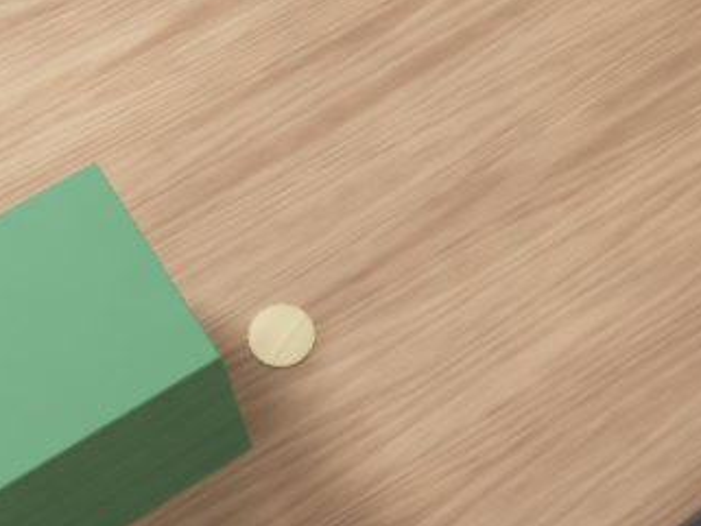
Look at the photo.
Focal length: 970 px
estimated depth of the coin at column 280, row 337 (centimeters) ... 27
the surface at column 638, row 439 distance to camera (centimeters) ... 26
d(the surface at column 688, row 112, the surface at column 365, row 1) (centimeters) ... 11
farthest of the surface at column 464, row 304 and the surface at column 365, row 1 ... surface at column 365, row 1
the surface at column 688, row 112 depth value (centimeters) ... 30
the surface at column 693, row 175 observed depth (centimeters) ... 29
distance camera to the surface at column 424, row 276 (centimeters) ... 28
